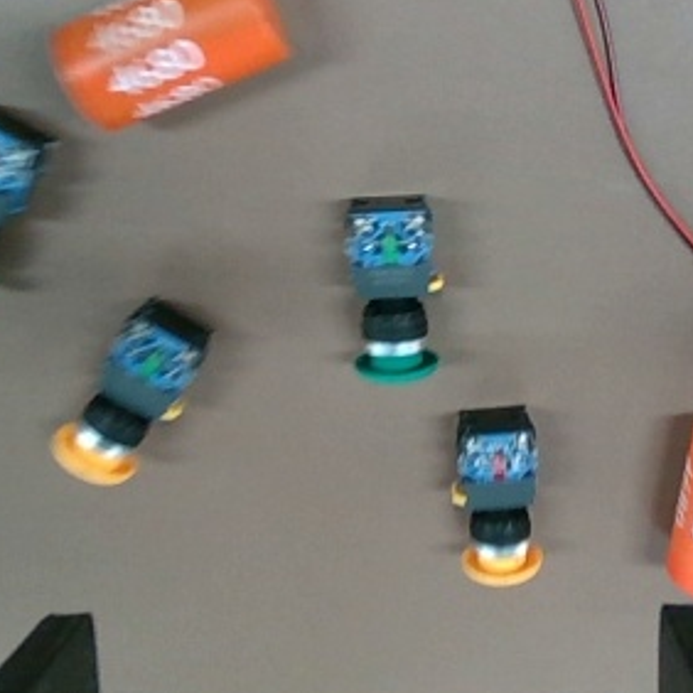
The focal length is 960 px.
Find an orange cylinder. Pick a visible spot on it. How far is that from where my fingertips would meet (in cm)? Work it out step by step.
Where the fingertips would meet: at (385, 628), depth ≈ 16.4 cm
Orange cylinder: at (195, 35), depth ≈ 35.5 cm
Ahead = object depth − fingertip depth = 35.5 − 16.4 = 19.1 cm
Right of the fingertips ≈ -8.3 cm
Down from the fingertips ≈ -14.9 cm
Total distance = √(ahead² + right² + down²) = √(19.1² + (-8.3)² + (-14.9)²) = 25.6 cm
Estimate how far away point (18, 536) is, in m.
0.464
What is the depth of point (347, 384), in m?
0.449
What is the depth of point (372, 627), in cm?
49.2
